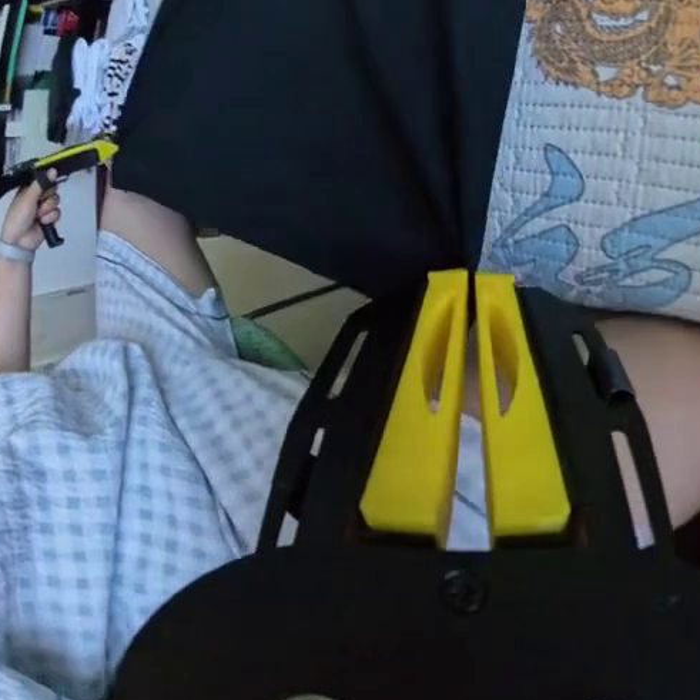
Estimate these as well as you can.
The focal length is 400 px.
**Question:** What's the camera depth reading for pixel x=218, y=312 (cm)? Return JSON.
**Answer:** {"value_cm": 52.4}

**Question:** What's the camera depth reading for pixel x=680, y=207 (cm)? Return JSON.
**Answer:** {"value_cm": 14.2}

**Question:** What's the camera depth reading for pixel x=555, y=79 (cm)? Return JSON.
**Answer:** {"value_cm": 16.7}

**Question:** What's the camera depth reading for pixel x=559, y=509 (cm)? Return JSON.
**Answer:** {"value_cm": 5.8}

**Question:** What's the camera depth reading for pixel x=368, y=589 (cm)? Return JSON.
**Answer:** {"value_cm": 5.3}

